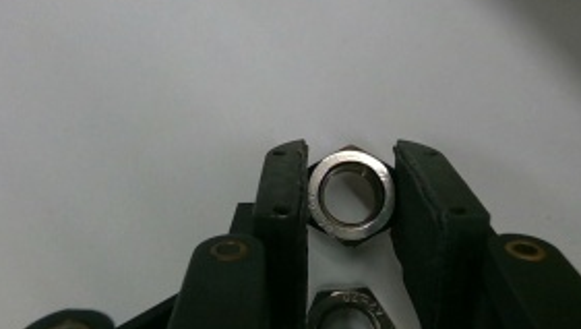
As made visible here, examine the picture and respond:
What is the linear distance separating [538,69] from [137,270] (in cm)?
13.4

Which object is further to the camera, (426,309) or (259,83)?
(259,83)

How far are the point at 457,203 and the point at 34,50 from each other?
13.7 centimetres

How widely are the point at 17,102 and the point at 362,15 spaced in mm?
111

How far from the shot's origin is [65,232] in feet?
0.45

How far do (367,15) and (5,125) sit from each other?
4.63 inches

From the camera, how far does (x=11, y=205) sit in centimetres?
14.0

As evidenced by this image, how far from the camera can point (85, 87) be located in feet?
0.47

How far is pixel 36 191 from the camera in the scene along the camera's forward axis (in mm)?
140

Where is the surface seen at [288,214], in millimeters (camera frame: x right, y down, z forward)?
(0, 8, 75)

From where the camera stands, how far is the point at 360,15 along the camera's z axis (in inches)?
5.42

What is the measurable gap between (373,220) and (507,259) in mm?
33

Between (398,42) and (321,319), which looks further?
(398,42)

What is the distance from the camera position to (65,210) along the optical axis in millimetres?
139

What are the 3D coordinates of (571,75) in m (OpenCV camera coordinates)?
(0.085, -0.027, 0.130)

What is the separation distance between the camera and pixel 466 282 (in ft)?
0.24

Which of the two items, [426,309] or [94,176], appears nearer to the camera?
[426,309]

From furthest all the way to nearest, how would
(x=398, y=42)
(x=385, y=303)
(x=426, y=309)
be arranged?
(x=398, y=42)
(x=385, y=303)
(x=426, y=309)

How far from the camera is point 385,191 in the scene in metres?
0.10

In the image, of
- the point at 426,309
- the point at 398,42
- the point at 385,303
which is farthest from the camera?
the point at 398,42

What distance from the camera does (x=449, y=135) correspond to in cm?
13.2

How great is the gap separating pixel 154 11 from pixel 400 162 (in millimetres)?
95

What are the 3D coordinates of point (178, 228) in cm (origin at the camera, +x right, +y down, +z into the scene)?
(-3.3, 1.9, 13.6)
